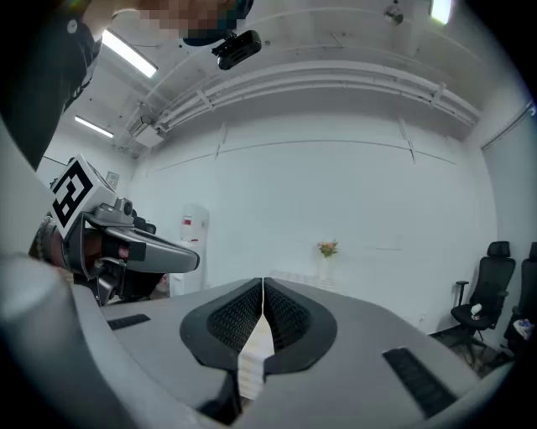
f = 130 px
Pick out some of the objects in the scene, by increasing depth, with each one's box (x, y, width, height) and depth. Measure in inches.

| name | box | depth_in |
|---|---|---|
| flower bouquet | [318, 240, 20, 18] | 35.7 |
| white vase | [318, 256, 11, 24] | 37.2 |

